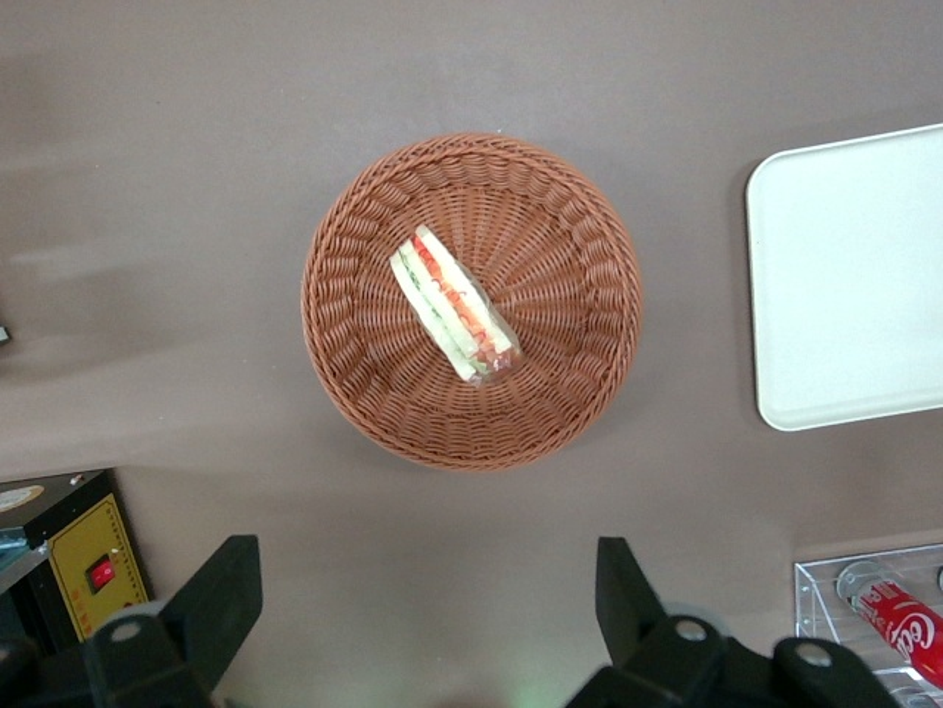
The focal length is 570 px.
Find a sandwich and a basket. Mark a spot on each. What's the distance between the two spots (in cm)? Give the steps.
Sandwich: at (454, 304), depth ≈ 45.2 cm
Basket: at (576, 350), depth ≈ 54.3 cm
Difference in the image plane ≈ 11.8 cm
Depth difference = 54.3 - 45.2 = 9.1 cm
Total distance = √(difference in the image plane² + depth difference²) = √(11.8² + 9.1²) = 14.9 cm
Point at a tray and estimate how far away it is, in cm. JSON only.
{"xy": [846, 282], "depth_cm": 53.9}
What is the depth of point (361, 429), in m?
0.52
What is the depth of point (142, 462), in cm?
58.7
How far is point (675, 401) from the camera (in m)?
0.57
